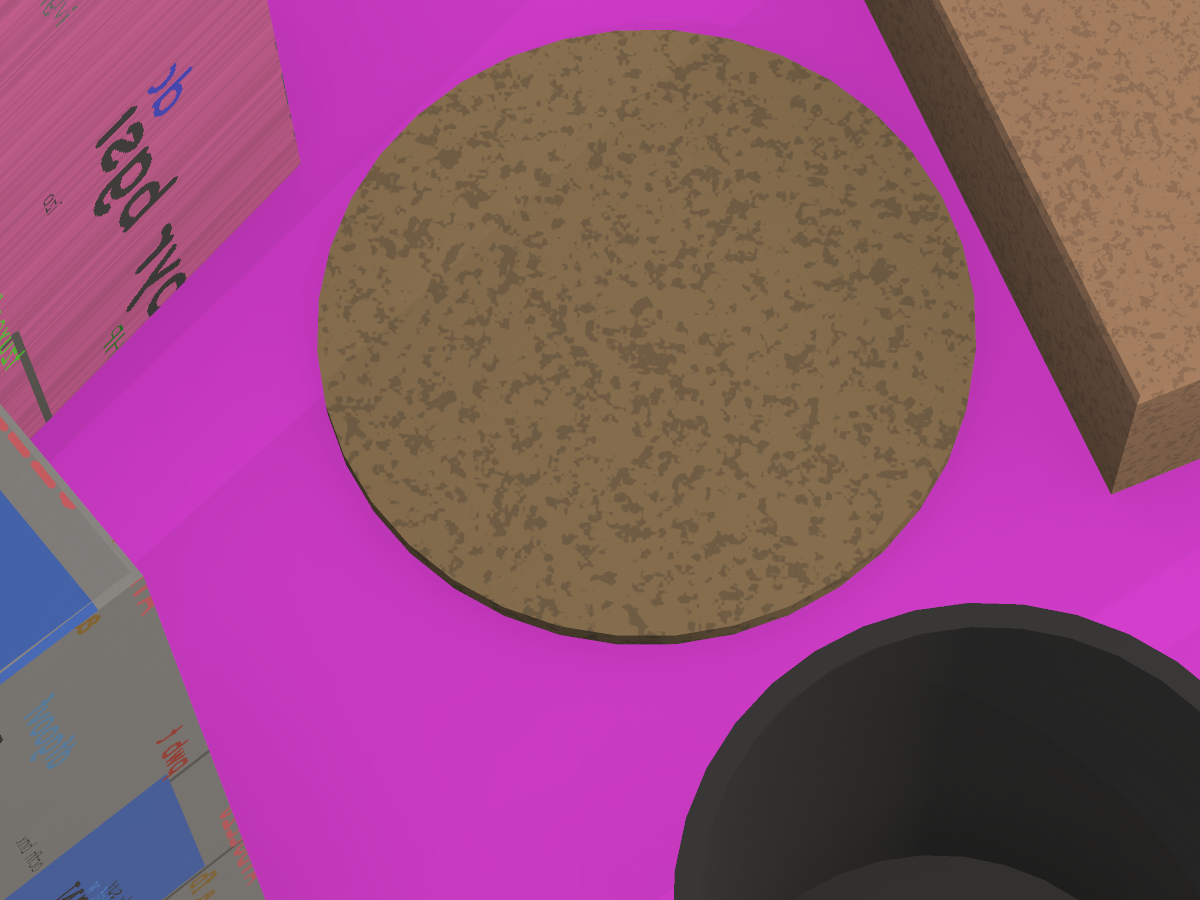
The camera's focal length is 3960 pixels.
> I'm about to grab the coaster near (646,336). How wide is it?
9.7 centimeters
